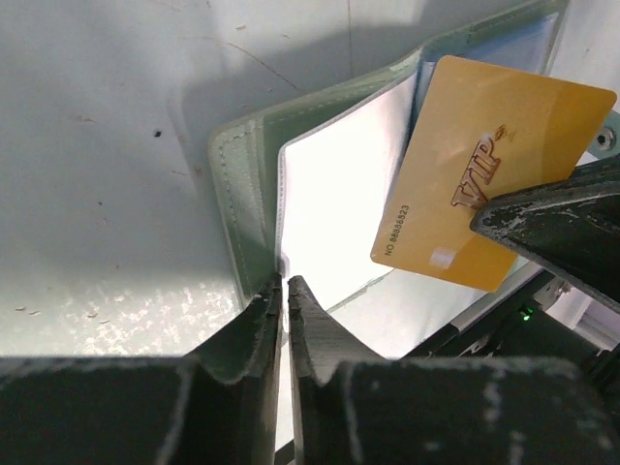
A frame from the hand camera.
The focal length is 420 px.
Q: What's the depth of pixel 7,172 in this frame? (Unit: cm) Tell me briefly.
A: Pixel 7,172 appears at a camera distance of 8.2 cm.
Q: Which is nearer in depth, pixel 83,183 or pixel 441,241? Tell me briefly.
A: Between pixel 83,183 and pixel 441,241, the one that comes first in depth is pixel 83,183.
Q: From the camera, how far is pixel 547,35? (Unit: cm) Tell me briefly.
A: In camera coordinates, pixel 547,35 has a depth of 17.4 cm.
